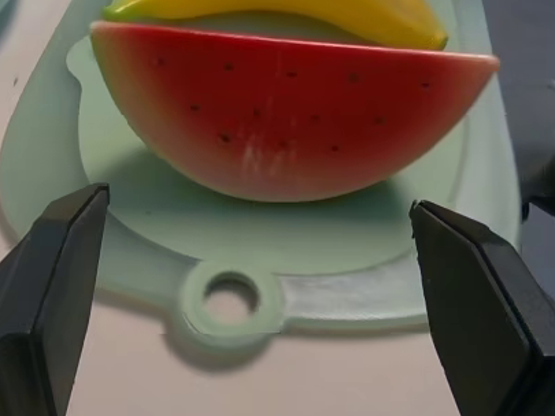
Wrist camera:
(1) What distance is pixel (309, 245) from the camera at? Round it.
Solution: Around 20 centimeters.
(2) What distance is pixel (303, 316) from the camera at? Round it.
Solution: Around 19 centimeters.
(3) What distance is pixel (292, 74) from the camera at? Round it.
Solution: Around 17 centimeters.
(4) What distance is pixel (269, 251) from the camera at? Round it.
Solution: Around 20 centimeters.
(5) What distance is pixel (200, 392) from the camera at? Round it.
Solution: Around 18 centimeters.
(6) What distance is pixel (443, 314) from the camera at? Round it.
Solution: Around 11 centimeters.
